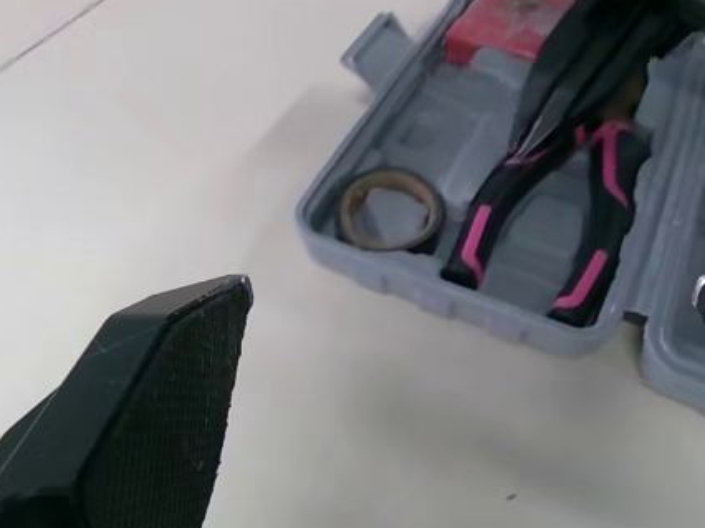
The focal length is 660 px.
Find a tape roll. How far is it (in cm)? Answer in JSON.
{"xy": [401, 181], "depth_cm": 25.8}
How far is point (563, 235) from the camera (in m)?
0.247
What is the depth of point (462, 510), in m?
0.190
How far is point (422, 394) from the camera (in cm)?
21.1
